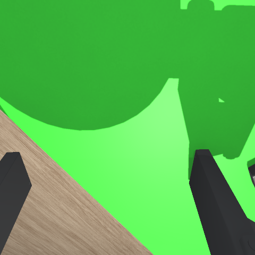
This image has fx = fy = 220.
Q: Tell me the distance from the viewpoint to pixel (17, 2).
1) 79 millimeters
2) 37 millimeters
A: 1)
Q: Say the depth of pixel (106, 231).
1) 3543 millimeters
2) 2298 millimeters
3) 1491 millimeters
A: 3)
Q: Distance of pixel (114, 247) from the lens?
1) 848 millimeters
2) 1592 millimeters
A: 2)
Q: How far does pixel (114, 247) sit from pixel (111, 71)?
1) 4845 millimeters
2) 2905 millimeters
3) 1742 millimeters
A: 3)
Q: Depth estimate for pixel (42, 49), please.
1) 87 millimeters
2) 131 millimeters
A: 1)
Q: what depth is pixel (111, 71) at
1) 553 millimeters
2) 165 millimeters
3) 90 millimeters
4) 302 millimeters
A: 3)
